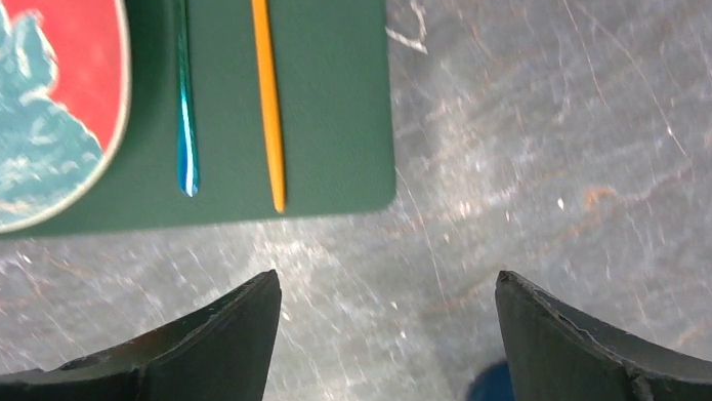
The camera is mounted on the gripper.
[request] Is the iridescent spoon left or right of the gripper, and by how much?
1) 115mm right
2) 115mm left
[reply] 2
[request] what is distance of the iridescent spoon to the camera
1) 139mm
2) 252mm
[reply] 2
